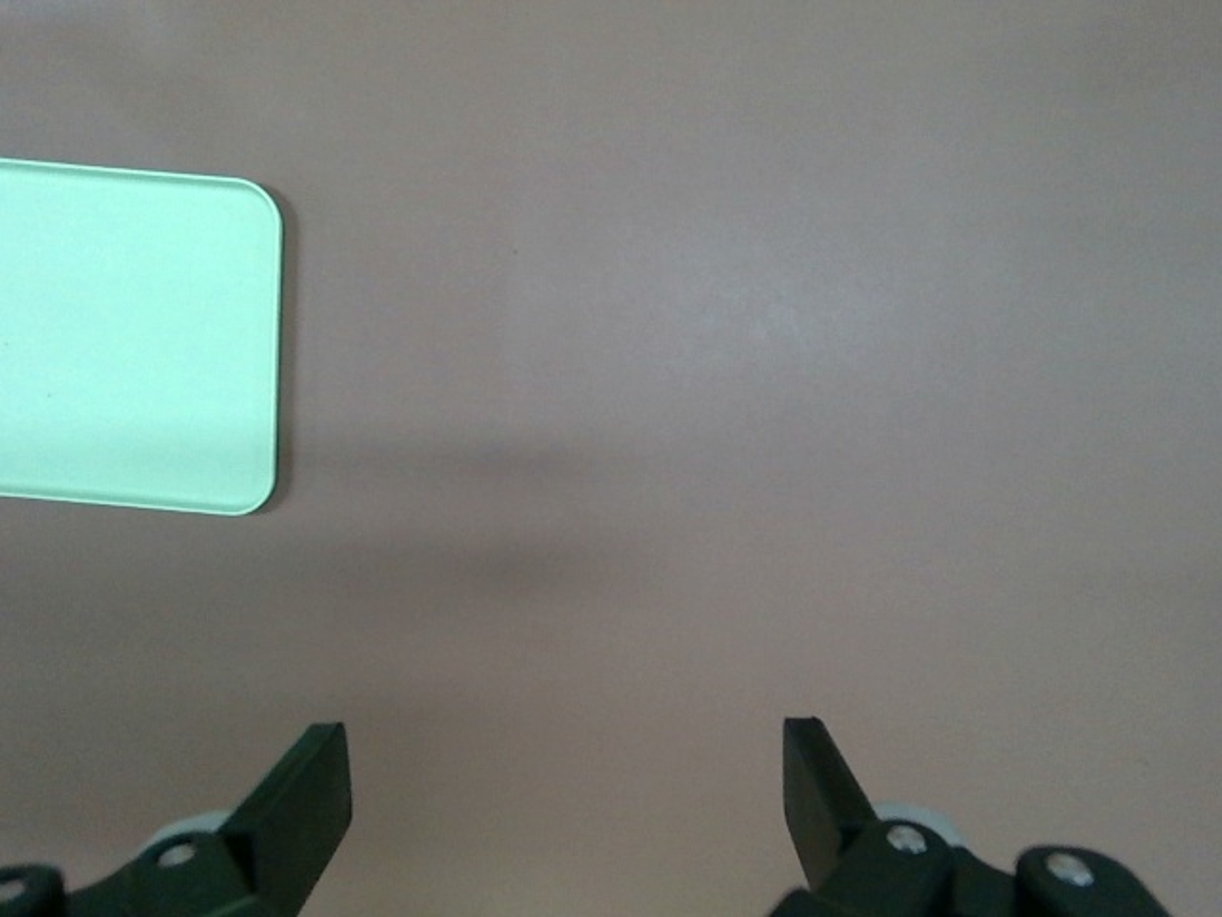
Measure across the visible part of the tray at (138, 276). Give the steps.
Physical size ≈ 26.7 cm
Edges: (133, 505), (141, 172)
Size in pixels = √((141 − 133)² + (505 − 172)²) = 333 px
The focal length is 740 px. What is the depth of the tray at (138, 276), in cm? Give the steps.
Distance = focal length × physical size ÷ size in pixels = 740 × 26.7 ÷ 333 = 59.3 cm
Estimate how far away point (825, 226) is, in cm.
56.6
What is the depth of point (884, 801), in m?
0.632
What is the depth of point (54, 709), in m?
0.641
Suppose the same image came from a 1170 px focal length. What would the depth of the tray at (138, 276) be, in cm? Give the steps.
Distance = focal length × physical size ÷ size in pixels = 1170 × 26.7 ÷ 333 = 93.8 cm
